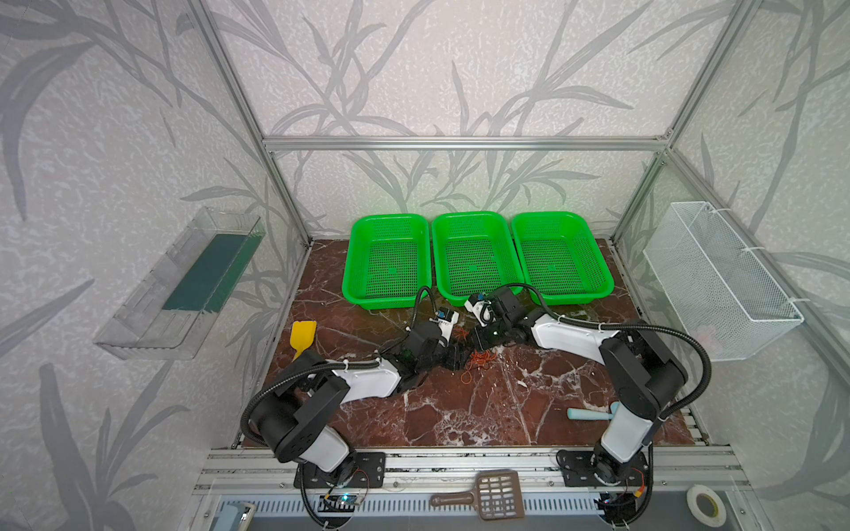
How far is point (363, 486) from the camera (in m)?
0.73
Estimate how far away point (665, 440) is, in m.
0.80
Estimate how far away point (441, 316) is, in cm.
79.1
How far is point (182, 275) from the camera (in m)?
0.70
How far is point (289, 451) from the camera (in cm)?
43.8
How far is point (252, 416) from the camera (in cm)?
46.5
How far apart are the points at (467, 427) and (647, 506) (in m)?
0.41
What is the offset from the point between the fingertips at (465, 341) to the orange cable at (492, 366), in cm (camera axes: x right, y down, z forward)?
7.7, 7.0, 0.6
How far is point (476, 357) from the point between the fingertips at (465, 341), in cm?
5.1
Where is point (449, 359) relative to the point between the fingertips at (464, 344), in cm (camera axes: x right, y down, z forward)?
-4.2, 1.4, -9.5
